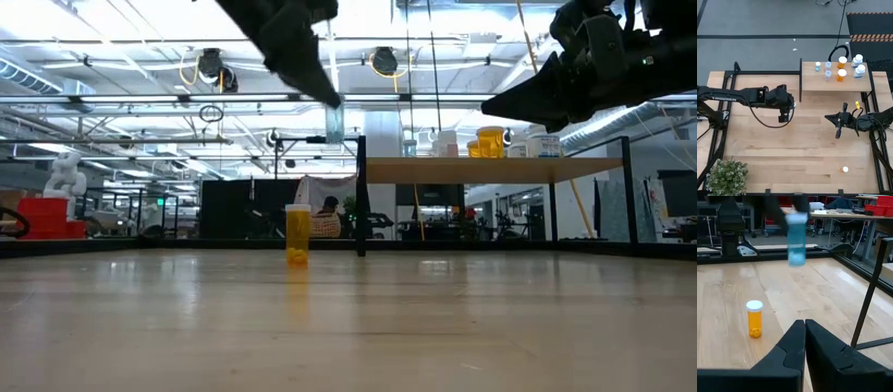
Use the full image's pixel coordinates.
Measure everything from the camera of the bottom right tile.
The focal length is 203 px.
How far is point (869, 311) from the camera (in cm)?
43.4
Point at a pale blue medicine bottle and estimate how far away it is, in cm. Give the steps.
Location: (796, 240)
Edges: (796, 212), (799, 266)
Apparent size = √((799 - 796)² + (266 - 212)²) = 54 px
Real size ≈ 6.5 cm
Depth = focal length × real size / apparent size = 203 × 6.5 / 54 = 24.4 cm
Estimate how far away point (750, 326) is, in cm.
33.3
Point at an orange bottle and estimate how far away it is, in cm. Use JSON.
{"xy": [754, 319], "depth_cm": 32.3}
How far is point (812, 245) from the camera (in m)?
0.82
